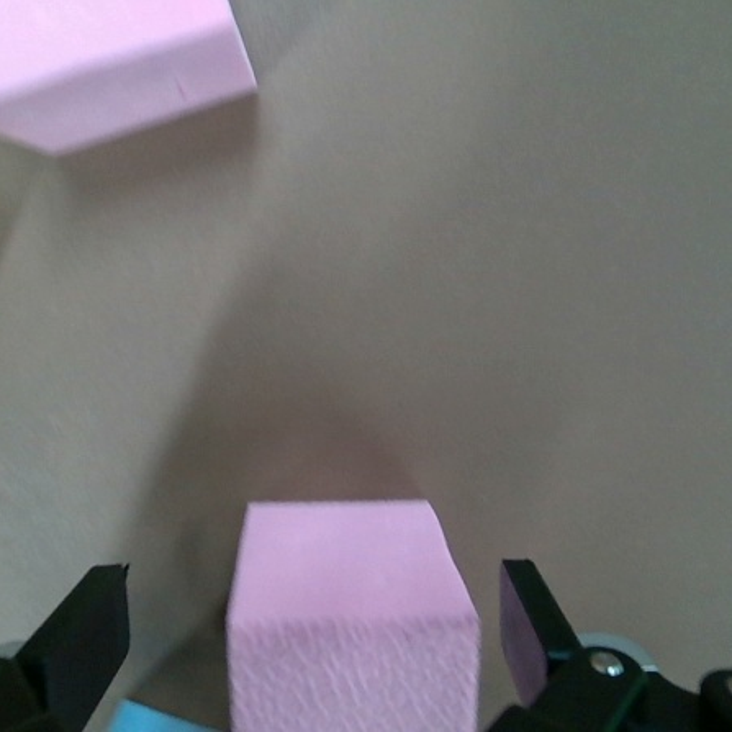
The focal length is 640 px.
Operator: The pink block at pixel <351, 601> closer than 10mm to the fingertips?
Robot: no
